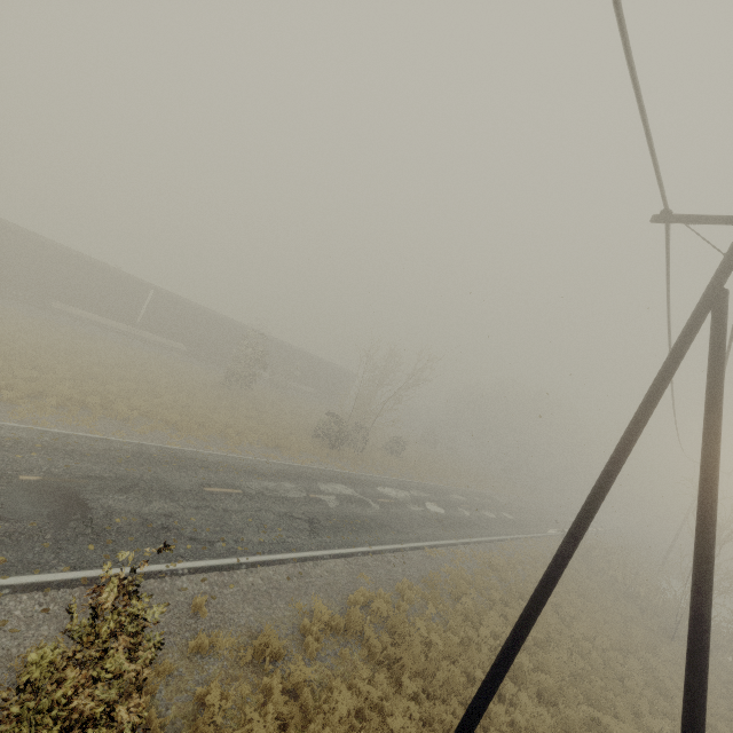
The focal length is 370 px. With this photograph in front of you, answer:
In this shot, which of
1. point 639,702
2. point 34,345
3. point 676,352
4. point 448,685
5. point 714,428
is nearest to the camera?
point 714,428

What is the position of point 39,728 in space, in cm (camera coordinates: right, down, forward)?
(-295, 327, 331)

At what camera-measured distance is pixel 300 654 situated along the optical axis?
8.53 m

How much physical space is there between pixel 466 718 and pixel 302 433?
22.1 meters

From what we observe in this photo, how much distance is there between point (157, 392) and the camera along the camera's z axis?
2155cm

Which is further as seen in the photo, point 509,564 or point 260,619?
point 509,564

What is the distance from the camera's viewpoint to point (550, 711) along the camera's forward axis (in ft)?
34.0

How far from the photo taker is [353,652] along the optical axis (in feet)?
30.7

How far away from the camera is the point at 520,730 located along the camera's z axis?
9250 mm

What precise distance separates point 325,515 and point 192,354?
26222mm

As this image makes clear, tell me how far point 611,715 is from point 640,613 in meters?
15.9

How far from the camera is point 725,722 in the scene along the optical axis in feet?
46.0

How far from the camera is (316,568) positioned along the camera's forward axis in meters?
12.0

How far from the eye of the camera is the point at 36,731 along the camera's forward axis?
3.38 meters

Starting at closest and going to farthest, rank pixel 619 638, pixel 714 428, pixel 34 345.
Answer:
1. pixel 714 428
2. pixel 619 638
3. pixel 34 345

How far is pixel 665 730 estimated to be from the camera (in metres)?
11.9

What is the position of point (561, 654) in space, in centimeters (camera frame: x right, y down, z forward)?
(713, 1052, 1339)

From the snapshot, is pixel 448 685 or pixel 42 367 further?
pixel 42 367

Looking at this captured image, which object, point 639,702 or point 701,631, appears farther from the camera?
point 639,702
